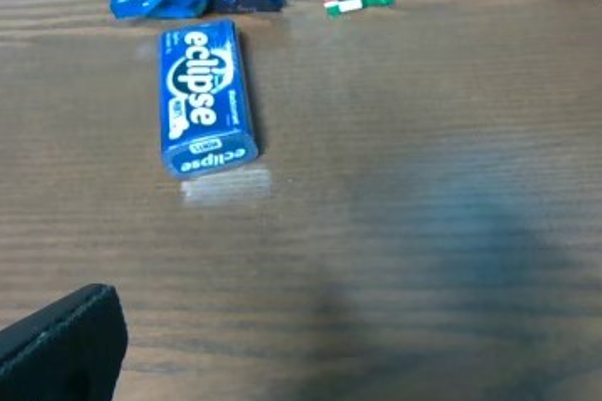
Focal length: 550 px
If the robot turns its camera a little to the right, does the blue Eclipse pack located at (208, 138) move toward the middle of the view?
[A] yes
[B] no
B
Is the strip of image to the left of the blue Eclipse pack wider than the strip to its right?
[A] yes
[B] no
B
